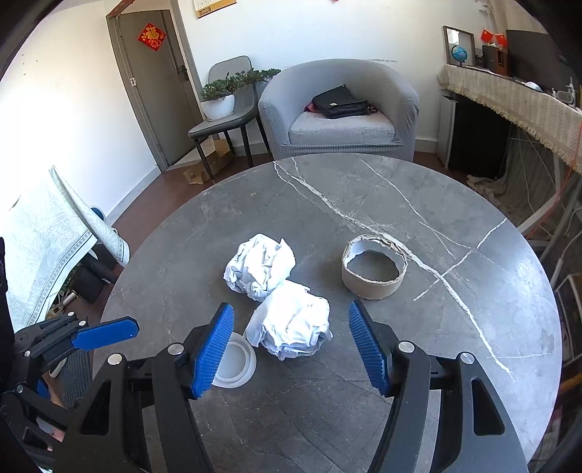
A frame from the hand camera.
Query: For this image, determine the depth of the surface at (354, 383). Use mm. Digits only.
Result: 114
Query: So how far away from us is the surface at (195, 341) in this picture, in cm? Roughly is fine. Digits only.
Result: 8
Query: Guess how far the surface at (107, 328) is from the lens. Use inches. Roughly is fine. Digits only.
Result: 5
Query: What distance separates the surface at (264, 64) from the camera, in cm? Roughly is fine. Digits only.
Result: 113
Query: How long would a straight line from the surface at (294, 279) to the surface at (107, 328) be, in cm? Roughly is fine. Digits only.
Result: 16
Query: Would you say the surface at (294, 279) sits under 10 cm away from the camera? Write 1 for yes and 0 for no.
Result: 0
